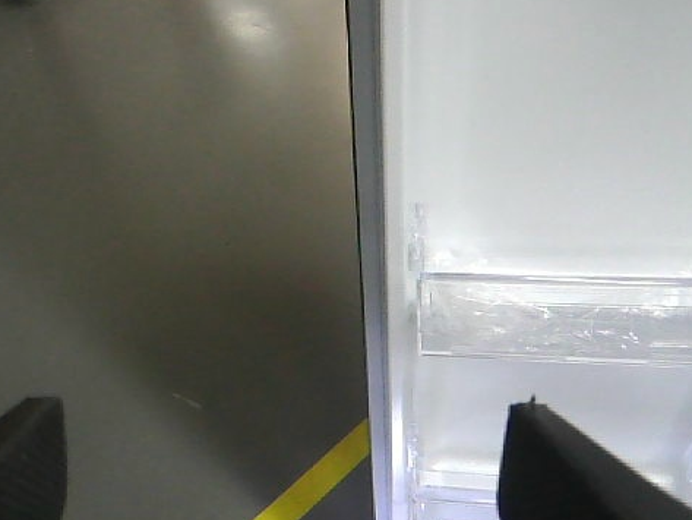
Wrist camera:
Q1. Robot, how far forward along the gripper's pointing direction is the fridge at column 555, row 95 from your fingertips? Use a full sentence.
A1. Only counting the approach direction, the fridge at column 555, row 95 is forward of the fingertip plane by 372mm.

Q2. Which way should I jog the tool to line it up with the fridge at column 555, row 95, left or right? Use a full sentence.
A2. Relative to the end effector, the fridge at column 555, row 95 falls on the right.

